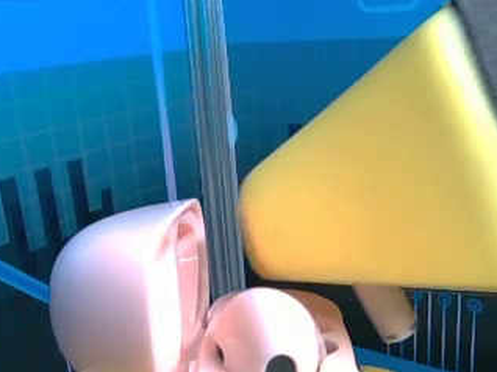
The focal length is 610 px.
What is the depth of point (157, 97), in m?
0.790
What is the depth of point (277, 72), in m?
0.797
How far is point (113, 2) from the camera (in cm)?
71.8
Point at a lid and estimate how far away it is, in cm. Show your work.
Pixel: (130, 279)
Opposite edges: (50, 304), (207, 304)
Span in pixels = 207 - 50 = 157 px
Real span ≈ 2.0 cm
Depth = focal length * real span / span in pixels = 610 * 2.0 / 157 = 7.8 cm
